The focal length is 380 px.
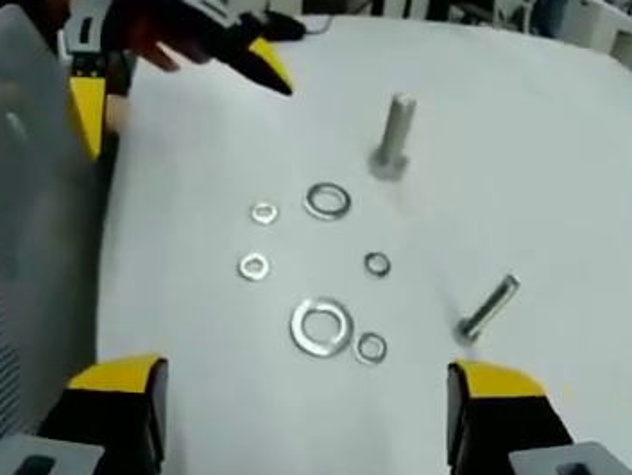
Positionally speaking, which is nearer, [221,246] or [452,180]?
[221,246]

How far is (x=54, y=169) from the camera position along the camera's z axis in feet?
0.762

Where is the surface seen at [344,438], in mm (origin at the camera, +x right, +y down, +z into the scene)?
(16, 103, 176)

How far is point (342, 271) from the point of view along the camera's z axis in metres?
0.241

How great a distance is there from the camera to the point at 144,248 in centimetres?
23.4

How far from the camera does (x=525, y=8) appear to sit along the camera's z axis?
181.4 cm

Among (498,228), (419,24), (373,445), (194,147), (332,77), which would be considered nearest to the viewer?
(373,445)

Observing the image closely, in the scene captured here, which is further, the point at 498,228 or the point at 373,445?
the point at 498,228

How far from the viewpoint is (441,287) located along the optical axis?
0.240m

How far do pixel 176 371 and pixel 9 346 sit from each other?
0.320 feet

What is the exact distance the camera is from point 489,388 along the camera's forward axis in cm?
9.1

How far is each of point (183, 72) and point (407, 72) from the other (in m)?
0.272

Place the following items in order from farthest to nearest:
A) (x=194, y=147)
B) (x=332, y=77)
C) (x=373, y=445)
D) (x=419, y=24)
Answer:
(x=419, y=24)
(x=332, y=77)
(x=194, y=147)
(x=373, y=445)

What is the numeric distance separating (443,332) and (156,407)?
0.579ft

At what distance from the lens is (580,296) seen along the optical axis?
243mm

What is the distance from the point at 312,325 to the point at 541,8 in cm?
277.4

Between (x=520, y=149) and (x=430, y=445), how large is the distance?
0.311 m

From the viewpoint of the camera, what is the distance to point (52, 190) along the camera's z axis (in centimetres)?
22.6

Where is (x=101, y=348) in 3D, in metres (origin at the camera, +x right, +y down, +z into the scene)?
(-0.121, 0.067, 0.187)

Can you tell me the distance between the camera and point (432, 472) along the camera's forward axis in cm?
16.5

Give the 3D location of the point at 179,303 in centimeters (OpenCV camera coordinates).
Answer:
(-8.0, 4.0, 21.3)

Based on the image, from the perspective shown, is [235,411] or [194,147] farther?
[194,147]

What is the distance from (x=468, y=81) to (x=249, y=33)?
0.322 metres
